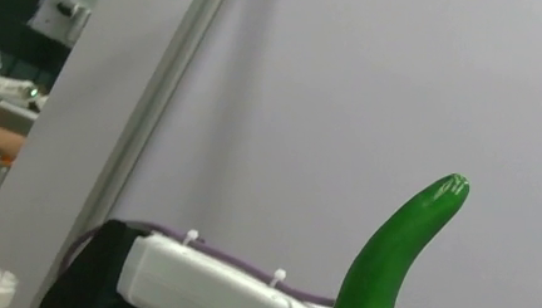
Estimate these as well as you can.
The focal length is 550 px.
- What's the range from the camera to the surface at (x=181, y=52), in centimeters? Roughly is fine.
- roughly 75 centimeters
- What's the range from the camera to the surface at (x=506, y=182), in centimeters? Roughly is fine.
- roughly 67 centimeters
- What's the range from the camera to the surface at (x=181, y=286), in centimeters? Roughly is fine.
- roughly 42 centimeters
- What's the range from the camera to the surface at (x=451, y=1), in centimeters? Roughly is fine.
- roughly 71 centimeters
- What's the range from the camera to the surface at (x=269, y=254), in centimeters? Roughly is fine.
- roughly 74 centimeters
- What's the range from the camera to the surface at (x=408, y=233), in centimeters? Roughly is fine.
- roughly 12 centimeters
